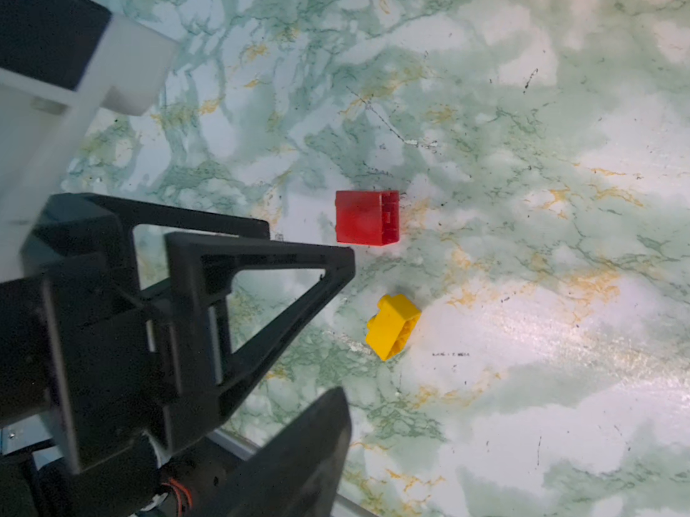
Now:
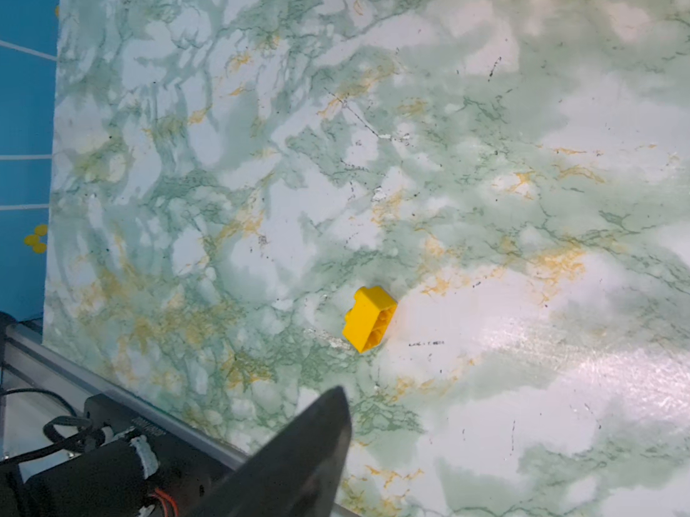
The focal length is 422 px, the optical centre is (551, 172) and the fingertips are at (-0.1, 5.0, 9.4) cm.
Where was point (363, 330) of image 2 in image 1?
[387, 338]
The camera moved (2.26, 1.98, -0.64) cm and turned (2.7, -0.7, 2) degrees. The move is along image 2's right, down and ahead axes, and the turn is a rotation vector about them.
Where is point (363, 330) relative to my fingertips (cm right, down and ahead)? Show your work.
Same point in image 1: (387, 338)
Lens distortion: small
With the camera's turn undone = (387, 338) rotated by (-2.7, 0.7, -2) degrees = (396, 366)
Parallax in y = 366 - 330 = 36 px
Pixels from centre = 366 - 172 = 194 px
Depth = (focal length * move down - pixels from centre * move ahead) / parallax = (422 * 1.98 - 194 * (-0.64)) / 36 = (835.56 - (-124.16)) / 36 = 959.72 / 36 = 26.7 cm
Right of the camera ≈ -12.0 cm
Down from the camera ≈ 9.4 cm
Offset = (right, down, depth) - fingertips = (-12.0, 9.4, 26.7) - (-0.1, 5.0, 9.4) = (-11.9, 4.4, 17.3) cm
Between the fingers? no
